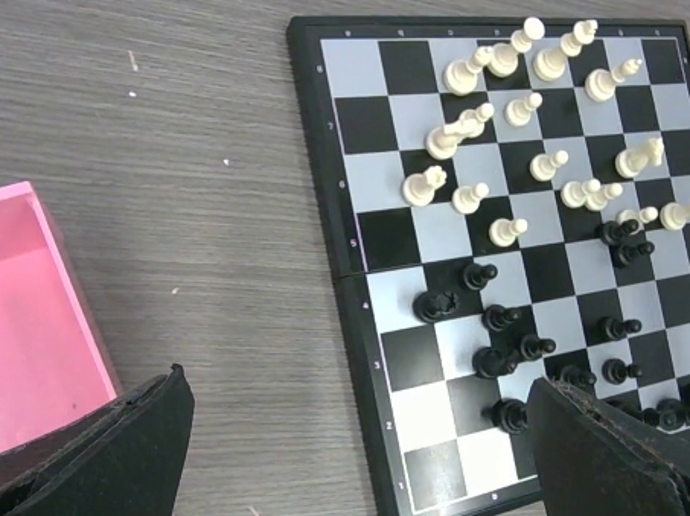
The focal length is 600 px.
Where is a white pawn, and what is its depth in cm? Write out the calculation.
Location: (460, 76)
Opposite edges: (449, 89), (491, 47)
Apparent span = sqrt((491 - 449)^2 + (89 - 47)^2) = 59 px
Real span ≈ 3.2 cm
Depth = focal length * real span / apparent span = 600 * 3.2 / 59 = 32.5 cm
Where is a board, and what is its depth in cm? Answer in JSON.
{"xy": [447, 469], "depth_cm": 31.6}
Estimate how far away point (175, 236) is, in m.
0.30
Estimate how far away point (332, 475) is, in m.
0.31
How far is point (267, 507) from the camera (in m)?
0.30
